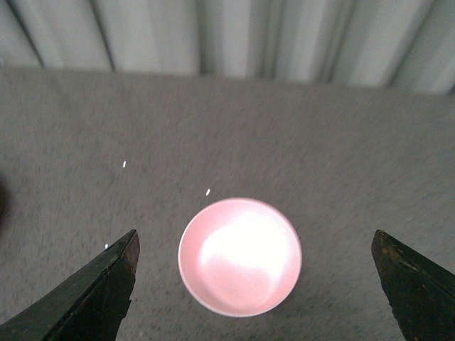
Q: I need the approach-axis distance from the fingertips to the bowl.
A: 12.2 cm
